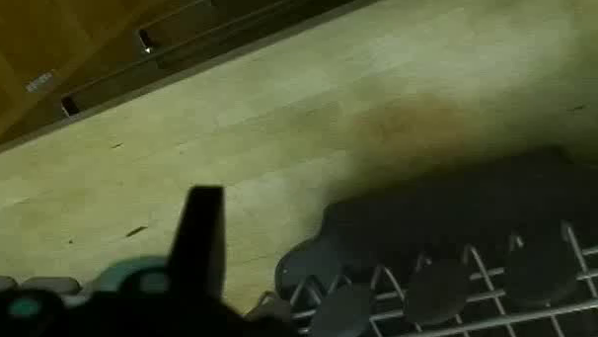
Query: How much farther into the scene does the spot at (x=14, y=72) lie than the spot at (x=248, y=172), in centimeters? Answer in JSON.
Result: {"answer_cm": 114.1}
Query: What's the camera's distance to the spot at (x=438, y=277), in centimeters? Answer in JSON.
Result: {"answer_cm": 44.0}
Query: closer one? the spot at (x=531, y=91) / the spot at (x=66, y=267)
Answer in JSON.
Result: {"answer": "spot at (x=531, y=91)"}
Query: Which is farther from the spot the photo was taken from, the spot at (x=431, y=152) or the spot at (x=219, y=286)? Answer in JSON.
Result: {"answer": "spot at (x=431, y=152)"}
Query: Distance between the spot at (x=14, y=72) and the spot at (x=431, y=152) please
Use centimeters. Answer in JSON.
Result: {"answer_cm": 142.8}
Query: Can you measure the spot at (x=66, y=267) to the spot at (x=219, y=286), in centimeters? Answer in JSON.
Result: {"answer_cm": 54.3}
